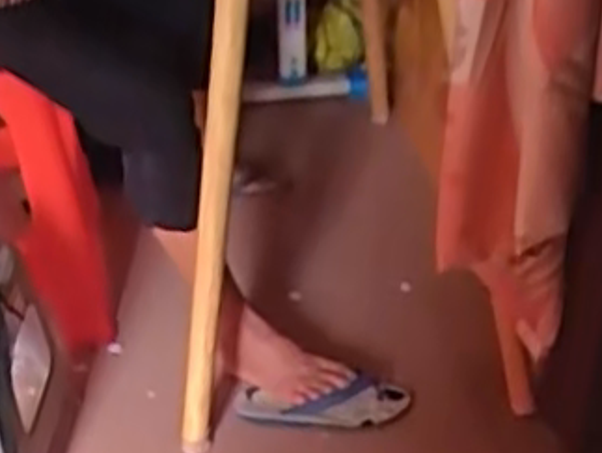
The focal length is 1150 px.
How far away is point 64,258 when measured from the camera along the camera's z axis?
5.277 feet

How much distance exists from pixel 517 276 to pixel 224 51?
446 millimetres

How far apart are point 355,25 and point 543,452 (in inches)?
40.99

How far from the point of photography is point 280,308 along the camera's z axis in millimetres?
1951

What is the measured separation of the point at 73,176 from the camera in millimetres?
1542

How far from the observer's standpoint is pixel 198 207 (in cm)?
141.6

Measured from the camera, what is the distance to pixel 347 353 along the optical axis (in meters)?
1.913

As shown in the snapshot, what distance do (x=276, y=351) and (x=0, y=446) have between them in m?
0.446

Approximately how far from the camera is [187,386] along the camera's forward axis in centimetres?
156.0

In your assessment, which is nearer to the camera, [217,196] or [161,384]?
[217,196]

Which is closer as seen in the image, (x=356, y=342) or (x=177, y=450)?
(x=177, y=450)

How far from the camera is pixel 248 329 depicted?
161.5 centimetres

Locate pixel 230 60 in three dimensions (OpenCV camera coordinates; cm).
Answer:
(-8.3, -19.3, 134.8)

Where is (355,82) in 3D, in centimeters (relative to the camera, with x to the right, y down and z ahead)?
(10.7, -28.6, 231.9)

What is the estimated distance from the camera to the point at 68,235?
5.239 feet

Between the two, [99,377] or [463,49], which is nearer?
[463,49]

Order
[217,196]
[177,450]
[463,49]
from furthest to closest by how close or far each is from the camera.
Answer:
[177,450] → [217,196] → [463,49]

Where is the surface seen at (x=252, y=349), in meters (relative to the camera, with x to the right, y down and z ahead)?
(-0.068, 0.173, 1.605)

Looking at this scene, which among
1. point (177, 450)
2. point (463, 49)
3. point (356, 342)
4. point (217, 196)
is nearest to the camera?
point (463, 49)

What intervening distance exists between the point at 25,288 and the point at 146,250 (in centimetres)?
22.2

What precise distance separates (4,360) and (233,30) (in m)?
0.460

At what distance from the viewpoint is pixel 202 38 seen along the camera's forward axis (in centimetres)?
133.8

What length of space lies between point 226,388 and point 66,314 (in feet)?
0.859
